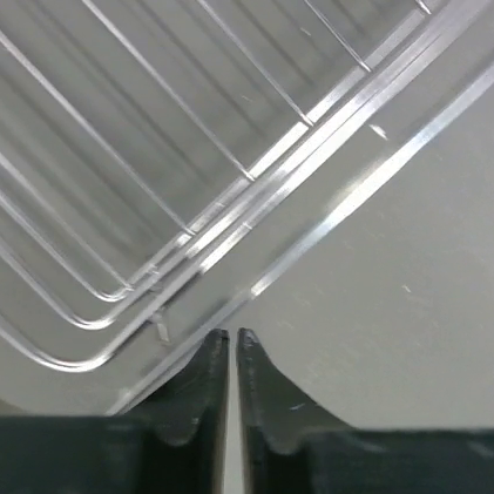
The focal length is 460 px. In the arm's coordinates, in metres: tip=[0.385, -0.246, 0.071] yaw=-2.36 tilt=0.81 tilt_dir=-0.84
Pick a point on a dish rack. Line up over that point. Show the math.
Dish rack: at (88, 147)
Going straight down, the gripper lands at: (227, 319)
Gap right in the image: about -0.056 m
Gap up in the image: about 0.073 m
Image right, in the arm's axes = (cos(yaw), sin(yaw)) = (cos(-2.36), sin(-2.36)) = (-0.710, -0.704)
Image up, in the arm's axes = (-sin(yaw), cos(yaw)) = (0.704, -0.710)
Move = gap right * image right + gap up * image up = -0.056 * (-0.710, -0.704) + 0.073 * (0.704, -0.710) = (0.091, -0.012) m
New position = tip + move = (0.385, -0.246) + (0.091, -0.012) = (0.476, -0.258) m
Distance to move = sqrt(0.091^2 + (-0.012)^2) = 0.092 m
Already lined up (within 0.02 m)? 0.092 >= 0.02, so no
